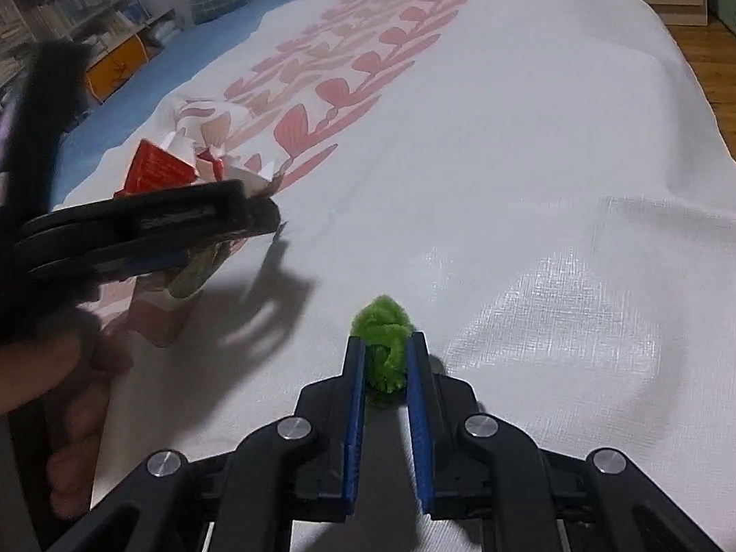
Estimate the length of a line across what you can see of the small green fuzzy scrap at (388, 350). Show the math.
True span: about 2.9 cm
Edge pixels: (372, 301), (403, 393)
Apparent span = sqrt((403 - 372)^2 + (393 - 301)^2) = 97 px
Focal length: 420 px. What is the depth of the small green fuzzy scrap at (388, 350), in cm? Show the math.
Depth = focal length * true span / apparent span = 420 * 2.9 / 97 = 12.6 cm
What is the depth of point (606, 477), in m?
0.058
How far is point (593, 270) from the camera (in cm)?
11.7
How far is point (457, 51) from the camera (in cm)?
32.4
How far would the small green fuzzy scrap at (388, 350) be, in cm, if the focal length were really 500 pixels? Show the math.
Depth = focal length * true span / apparent span = 500 * 2.9 / 97 = 14.9 cm
